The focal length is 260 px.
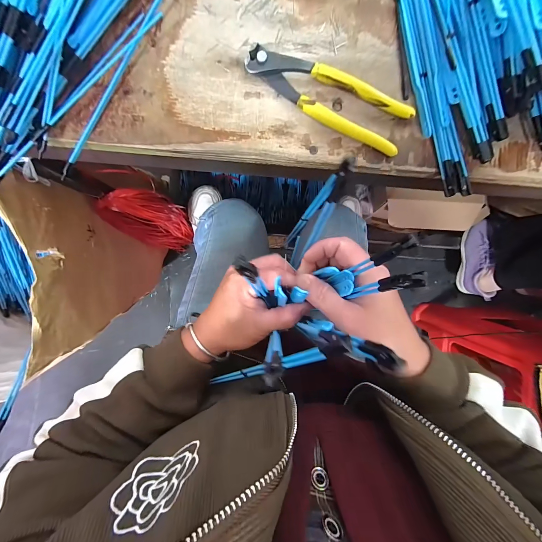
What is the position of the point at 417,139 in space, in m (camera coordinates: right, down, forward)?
(0.146, -0.131, 0.255)

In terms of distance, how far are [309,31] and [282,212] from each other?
2.316 feet

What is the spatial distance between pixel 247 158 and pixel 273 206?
716 mm

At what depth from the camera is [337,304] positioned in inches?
8.03

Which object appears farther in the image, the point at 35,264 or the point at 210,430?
the point at 35,264

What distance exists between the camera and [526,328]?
87.1 cm

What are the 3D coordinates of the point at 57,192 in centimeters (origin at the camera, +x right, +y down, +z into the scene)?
(-31.5, -11.7, 37.9)

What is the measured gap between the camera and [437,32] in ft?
0.778

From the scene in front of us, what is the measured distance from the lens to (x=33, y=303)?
11.82 inches

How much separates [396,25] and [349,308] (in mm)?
285

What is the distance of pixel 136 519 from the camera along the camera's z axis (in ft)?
0.467

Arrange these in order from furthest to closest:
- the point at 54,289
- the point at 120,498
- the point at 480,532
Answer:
the point at 54,289 > the point at 120,498 > the point at 480,532

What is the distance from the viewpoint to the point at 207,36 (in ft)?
0.814

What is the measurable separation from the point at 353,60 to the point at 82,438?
0.431m

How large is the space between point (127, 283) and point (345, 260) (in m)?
0.516

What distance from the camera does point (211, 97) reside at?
0.815 ft

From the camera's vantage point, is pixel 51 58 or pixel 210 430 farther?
pixel 51 58

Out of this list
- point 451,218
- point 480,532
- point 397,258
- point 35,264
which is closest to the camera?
point 480,532

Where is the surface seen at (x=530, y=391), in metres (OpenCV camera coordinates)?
(0.601, 0.278, 0.593)

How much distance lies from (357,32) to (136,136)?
23.9 centimetres

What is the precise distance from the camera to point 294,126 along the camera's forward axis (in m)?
0.251

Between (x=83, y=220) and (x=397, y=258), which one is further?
(x=397, y=258)

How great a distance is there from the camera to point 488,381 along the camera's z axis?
8.45 inches
